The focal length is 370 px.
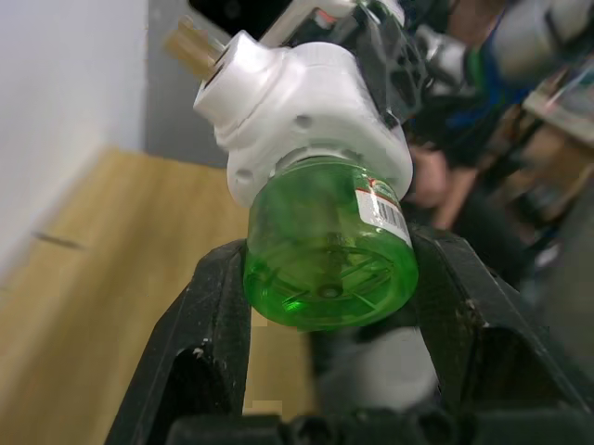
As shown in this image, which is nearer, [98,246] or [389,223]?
[389,223]

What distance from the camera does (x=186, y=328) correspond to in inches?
2.52

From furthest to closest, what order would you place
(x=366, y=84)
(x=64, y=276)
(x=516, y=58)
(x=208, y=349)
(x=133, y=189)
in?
(x=133, y=189)
(x=64, y=276)
(x=516, y=58)
(x=366, y=84)
(x=208, y=349)

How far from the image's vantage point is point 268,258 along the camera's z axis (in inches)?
3.25

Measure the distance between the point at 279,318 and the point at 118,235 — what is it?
14.82 inches

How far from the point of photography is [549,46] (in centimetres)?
25.4

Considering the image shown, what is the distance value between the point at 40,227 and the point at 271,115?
398mm

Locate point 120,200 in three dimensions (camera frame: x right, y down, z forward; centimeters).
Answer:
(-21.8, -2.5, 45.8)

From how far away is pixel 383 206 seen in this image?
87mm

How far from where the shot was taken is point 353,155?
0.104m

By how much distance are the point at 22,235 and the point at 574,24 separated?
0.500m

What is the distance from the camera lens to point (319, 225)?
8.1 centimetres

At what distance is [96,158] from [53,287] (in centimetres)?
21.5

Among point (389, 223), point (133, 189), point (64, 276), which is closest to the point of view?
point (389, 223)

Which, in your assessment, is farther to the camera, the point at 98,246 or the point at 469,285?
the point at 98,246

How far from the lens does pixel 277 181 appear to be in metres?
0.092

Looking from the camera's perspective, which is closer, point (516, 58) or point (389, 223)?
point (389, 223)

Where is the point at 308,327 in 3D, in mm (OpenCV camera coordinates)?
(4, 28, 97)

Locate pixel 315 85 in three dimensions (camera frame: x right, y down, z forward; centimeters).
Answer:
(0.6, -3.7, 10.0)

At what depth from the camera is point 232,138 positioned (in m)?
0.105

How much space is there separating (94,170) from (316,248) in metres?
0.500

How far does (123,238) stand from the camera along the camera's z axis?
414mm

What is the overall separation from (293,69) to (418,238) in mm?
57
